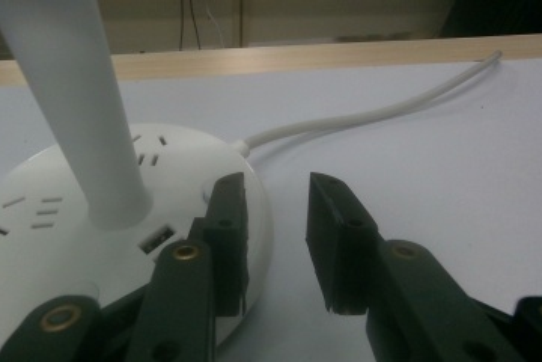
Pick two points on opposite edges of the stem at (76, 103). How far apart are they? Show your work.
Actual size ≈ 2.2 cm
Endpoints: (45, 119), (117, 83)
Size in pixels = √((117 − 45)² + (119 − 83)²) = 80 px
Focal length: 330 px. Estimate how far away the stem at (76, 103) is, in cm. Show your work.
Distance from the camera = focal length × actual size / size in pixels = 330 × 2.2 / 80 = 9.1 cm
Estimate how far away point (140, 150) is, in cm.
15.1
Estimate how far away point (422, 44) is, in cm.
36.2
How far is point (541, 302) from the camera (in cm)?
6.0
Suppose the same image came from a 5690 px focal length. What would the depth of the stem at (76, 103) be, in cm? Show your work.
Distance from the camera = focal length × actual size / size in pixels = 5690 × 2.2 / 80 = 156.5 cm
